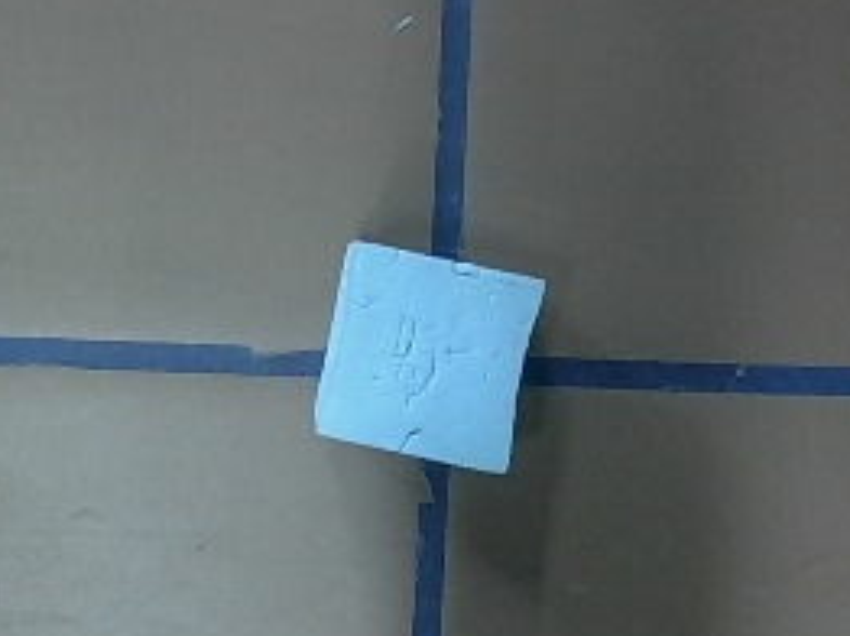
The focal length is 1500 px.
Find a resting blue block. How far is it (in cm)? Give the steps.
Location: (433, 332)
Edges: (408, 452), (447, 261)
Apparent size = sqrt((447 - 408)^2 + (452 - 261)^2) = 195 px
Physical size: about 6.0 cm
Distance from the camera = focal length * physical size / apparent size = 1500 * 6.0 / 195 = 46.2 cm
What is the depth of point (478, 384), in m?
0.459
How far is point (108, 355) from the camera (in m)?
0.511
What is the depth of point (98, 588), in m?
0.518
